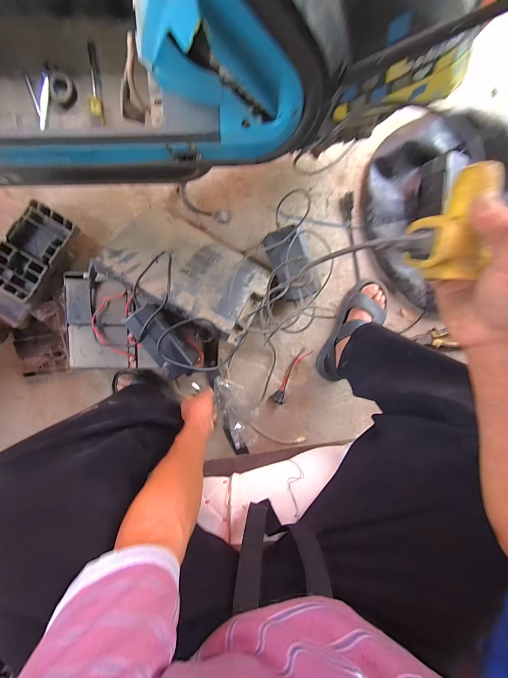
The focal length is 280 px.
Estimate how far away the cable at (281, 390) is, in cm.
76.4
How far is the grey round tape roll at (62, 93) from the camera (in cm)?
52.0
